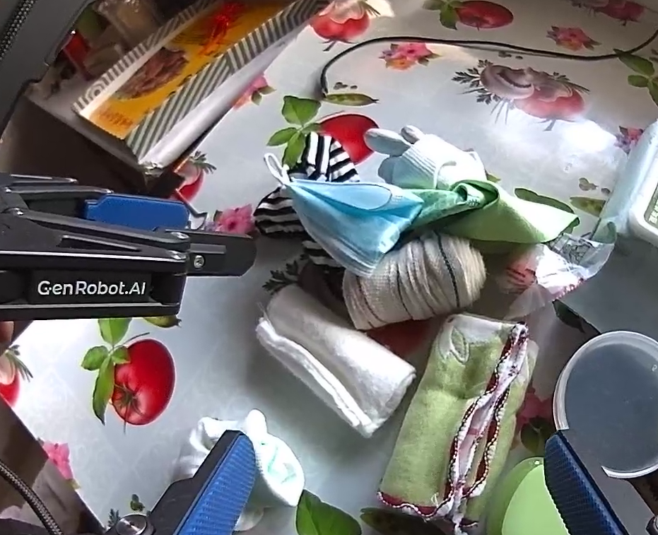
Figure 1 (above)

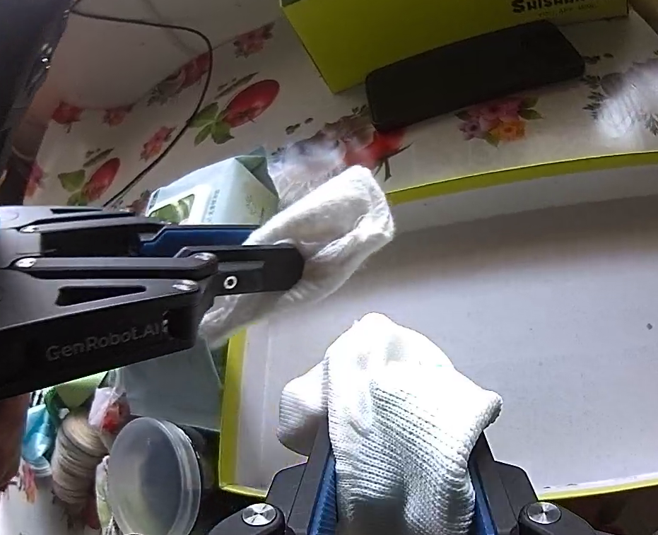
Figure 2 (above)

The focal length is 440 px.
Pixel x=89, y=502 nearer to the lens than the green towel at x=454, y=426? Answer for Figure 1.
no

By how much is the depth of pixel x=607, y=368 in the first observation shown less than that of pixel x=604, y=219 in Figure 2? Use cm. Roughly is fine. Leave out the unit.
3

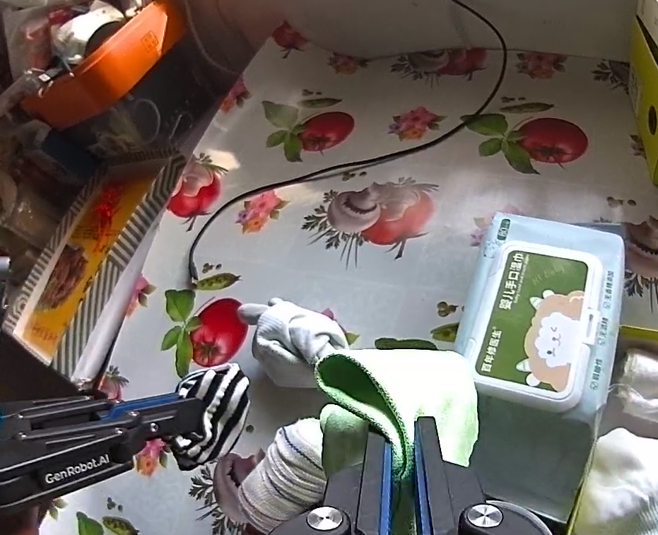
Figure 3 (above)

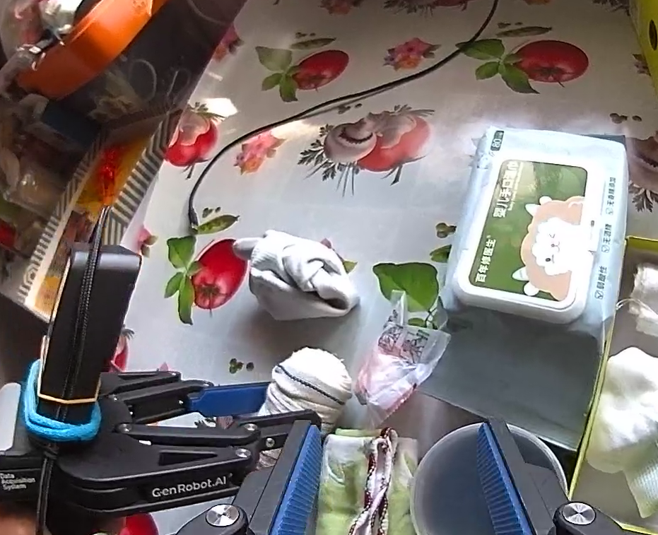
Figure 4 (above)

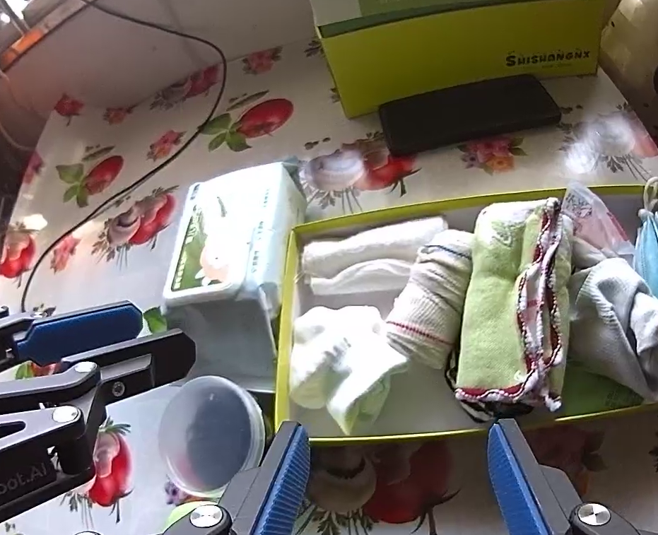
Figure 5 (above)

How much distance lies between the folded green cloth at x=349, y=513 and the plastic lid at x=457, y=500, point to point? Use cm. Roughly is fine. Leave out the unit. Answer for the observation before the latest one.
7

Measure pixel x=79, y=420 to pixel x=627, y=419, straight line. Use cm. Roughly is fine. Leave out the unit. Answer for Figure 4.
24

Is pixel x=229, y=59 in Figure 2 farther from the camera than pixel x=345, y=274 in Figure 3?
yes

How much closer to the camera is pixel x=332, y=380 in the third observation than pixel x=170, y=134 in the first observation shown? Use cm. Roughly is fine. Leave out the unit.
33

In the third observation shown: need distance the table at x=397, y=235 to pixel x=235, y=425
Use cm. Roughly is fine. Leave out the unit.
20

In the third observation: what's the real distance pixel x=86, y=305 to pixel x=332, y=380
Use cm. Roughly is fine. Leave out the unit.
45

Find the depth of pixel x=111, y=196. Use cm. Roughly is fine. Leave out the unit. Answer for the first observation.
20

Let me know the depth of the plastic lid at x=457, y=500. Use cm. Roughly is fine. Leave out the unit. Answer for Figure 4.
16

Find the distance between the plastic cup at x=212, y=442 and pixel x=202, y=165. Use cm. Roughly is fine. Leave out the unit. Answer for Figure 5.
32

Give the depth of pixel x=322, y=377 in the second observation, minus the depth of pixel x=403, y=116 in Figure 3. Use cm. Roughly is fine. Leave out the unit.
-33

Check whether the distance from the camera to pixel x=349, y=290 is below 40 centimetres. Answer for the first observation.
yes

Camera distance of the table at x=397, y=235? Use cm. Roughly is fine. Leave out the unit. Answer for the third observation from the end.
36

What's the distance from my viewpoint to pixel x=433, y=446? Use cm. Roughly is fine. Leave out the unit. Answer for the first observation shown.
20

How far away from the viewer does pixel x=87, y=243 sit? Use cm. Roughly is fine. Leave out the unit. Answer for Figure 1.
12

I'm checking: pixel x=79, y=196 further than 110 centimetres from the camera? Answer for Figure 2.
no

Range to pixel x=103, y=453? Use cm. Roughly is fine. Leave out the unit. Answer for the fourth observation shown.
15

